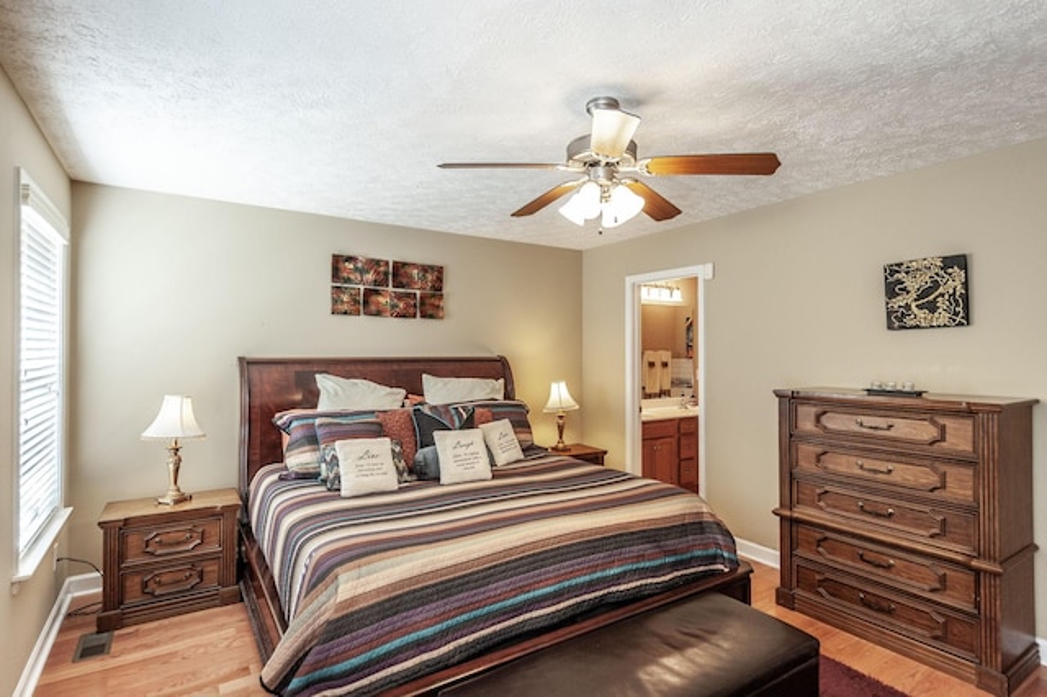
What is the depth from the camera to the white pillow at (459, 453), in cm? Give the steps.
Opposite edges: (460, 430), (467, 482)
True size parallel to the image plane ~ 28.3 cm
Size in pixels = sqrt((467 - 460)**2 + (482 - 430)**2) = 52 px
Focal length ~ 580 px
Depth = focal length * true size / size in pixels = 580 * 28.3 / 52 = 315.7 cm
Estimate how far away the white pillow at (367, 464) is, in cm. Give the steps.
Opposite edges: (338, 470), (395, 464)
True size parallel to the image plane ~ 27.8 cm
Size in pixels = sqrt((395 - 338)**2 + (470 - 464)**2) = 57 px
Depth = focal length * true size / size in pixels = 580 * 27.8 / 57 = 282.9 cm
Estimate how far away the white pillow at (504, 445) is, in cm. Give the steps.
Opposite edges: (493, 420), (510, 464)
True size parallel to the image plane ~ 28.0 cm
Size in pixels = sqrt((510 - 493)**2 + (464 - 420)**2) = 47 px
Depth = focal length * true size / size in pixels = 580 * 28.0 / 47 = 345.5 cm
